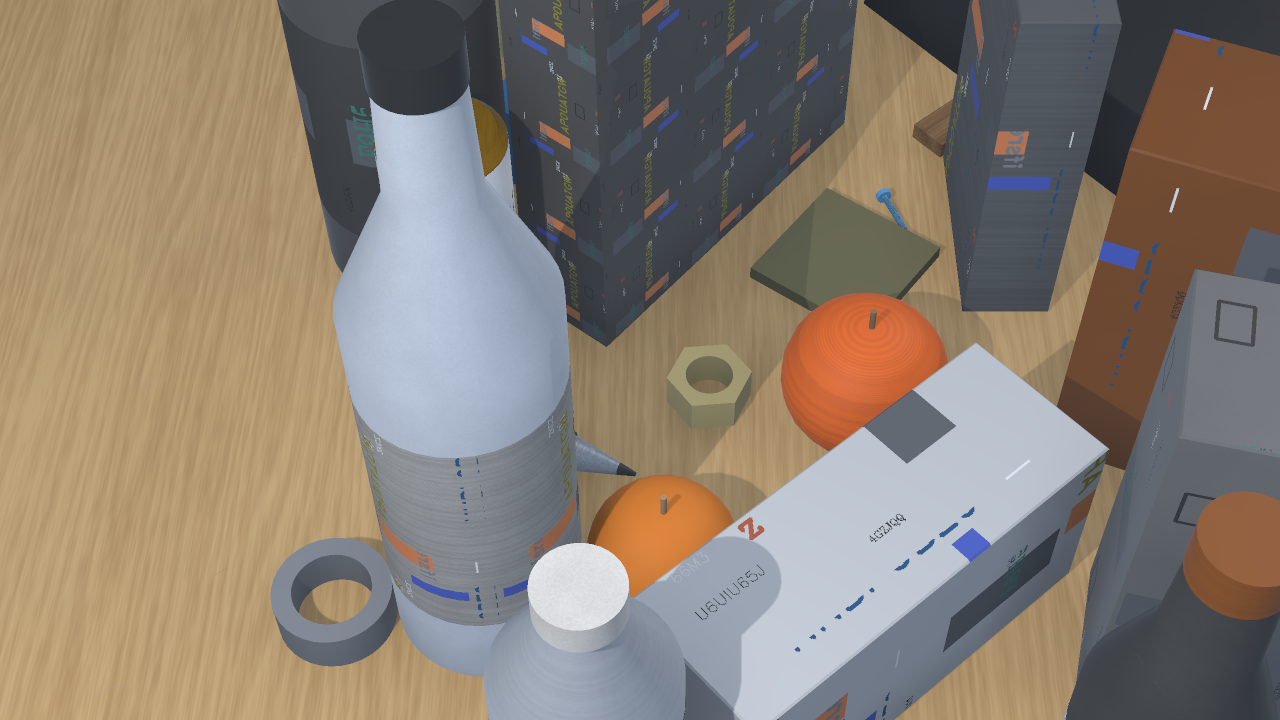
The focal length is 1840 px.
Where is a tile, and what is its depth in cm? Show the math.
Position in the image: (843, 255)
Edges: (786, 230), (904, 295)
Size in the image = √((904 − 786)² + (295 − 230)²) = 135 px
Physical size ≈ 6.5 cm
Depth = focal length × physical size ÷ size in the image = 1840 × 6.5 ÷ 135 = 88.6 cm
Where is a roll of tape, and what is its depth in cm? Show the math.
Position in the image: (319, 571)
Edges: (318, 541), (349, 663)
Size in the image = √((349 − 318)² + (663 − 541)²) = 126 px
Physical size ≈ 5.1 cm
Depth = focal length × physical size ÷ size in the image = 1840 × 5.1 ÷ 126 = 74.5 cm
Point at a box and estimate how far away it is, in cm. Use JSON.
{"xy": [1022, 142], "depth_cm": 74.9}
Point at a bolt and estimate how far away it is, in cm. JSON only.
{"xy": [885, 198], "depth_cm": 87.3}
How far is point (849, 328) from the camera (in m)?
0.748
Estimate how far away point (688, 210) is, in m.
0.819
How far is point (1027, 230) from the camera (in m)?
0.791
